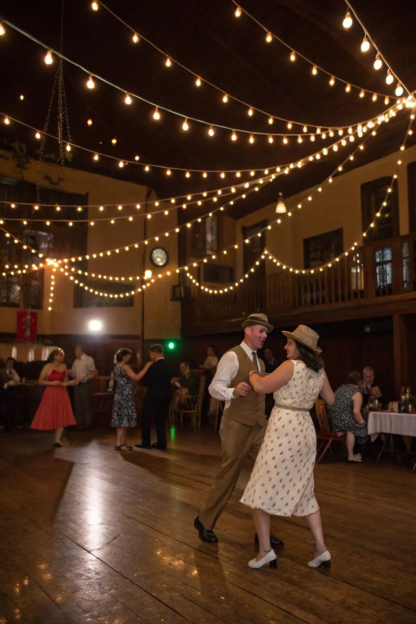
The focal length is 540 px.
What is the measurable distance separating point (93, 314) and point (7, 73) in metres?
5.60

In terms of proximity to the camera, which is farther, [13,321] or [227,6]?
[13,321]

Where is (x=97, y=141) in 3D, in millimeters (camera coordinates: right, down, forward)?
(-2582, -3998, 12711)

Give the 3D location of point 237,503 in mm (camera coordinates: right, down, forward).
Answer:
(269, 1771, 5031)

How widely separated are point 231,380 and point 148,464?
11.9ft

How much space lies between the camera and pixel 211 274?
14.9 m

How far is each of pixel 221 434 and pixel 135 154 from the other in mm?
10499

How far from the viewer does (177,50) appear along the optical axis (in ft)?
32.1

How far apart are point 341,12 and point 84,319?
28.6 feet

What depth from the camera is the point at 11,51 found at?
33.9 ft

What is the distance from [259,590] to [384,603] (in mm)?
646

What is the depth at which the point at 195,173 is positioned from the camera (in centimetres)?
1358

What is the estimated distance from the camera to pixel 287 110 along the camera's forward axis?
1030 cm

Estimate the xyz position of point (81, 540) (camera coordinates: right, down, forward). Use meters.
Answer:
(-0.90, 1.62, 3.86)

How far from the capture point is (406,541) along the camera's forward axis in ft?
12.8

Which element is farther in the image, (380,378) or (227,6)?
(380,378)

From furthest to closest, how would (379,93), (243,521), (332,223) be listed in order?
(332,223)
(379,93)
(243,521)

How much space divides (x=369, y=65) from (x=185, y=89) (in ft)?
12.3

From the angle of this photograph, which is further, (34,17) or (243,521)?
(34,17)

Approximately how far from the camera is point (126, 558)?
346cm

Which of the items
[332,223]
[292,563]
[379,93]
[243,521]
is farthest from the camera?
[332,223]

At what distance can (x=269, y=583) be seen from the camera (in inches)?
120

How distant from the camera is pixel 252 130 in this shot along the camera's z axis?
11102mm
